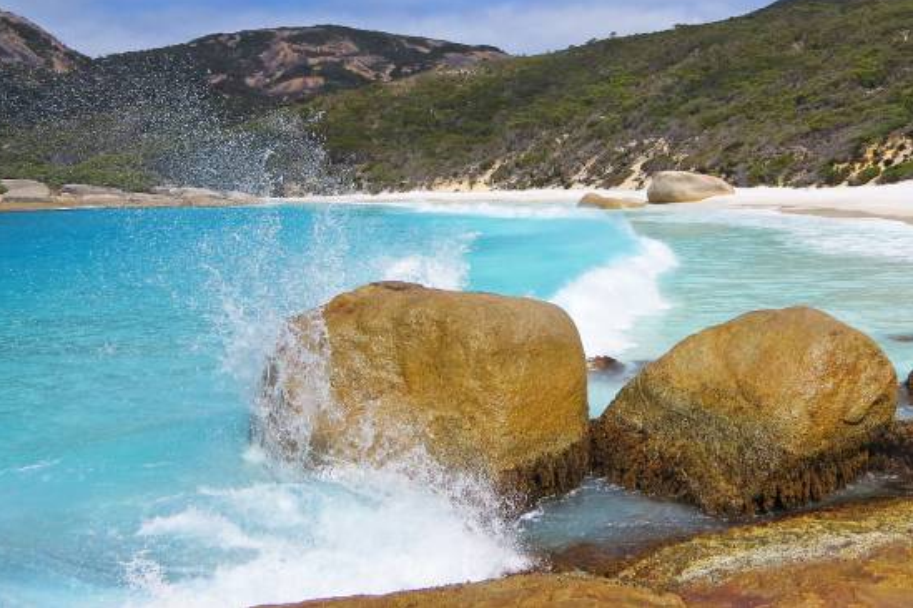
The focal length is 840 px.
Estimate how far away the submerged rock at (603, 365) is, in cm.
857.0
